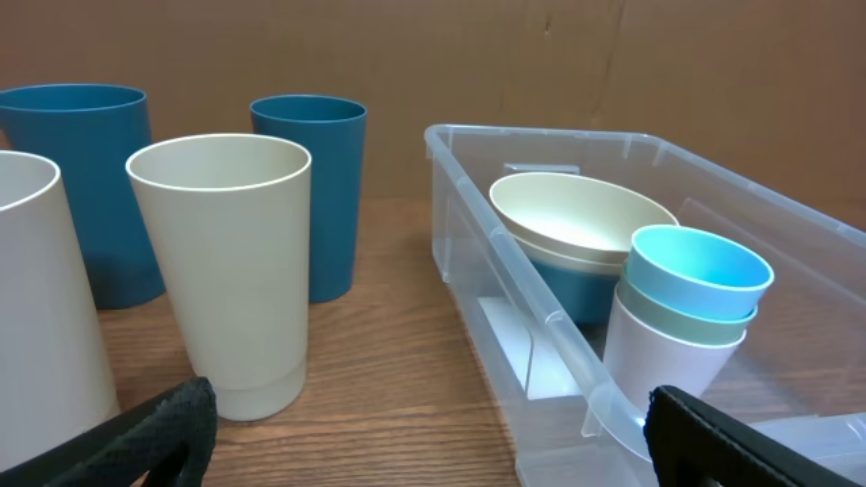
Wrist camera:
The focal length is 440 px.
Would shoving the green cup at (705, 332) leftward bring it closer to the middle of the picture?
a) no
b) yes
b) yes

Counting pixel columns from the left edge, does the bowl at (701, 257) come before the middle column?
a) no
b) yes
a) no

